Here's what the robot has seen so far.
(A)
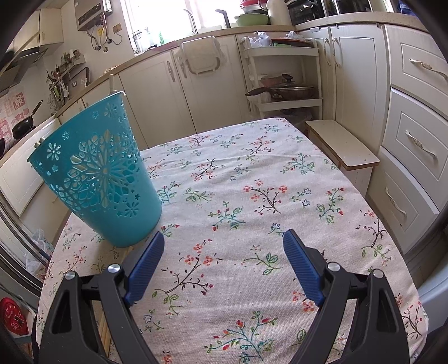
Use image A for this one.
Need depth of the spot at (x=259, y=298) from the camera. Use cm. 11.4
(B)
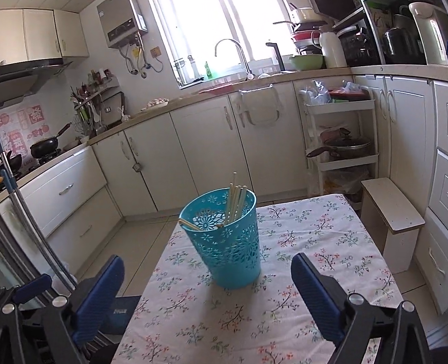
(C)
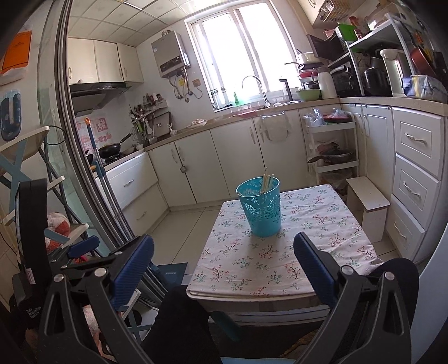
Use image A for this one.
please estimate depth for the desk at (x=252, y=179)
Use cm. 22.2
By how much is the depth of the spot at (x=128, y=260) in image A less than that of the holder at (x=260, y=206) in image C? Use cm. 38.3
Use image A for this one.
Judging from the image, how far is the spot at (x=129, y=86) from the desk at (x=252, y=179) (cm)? 105.5
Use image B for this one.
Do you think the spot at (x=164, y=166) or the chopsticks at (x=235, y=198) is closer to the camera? chopsticks at (x=235, y=198)
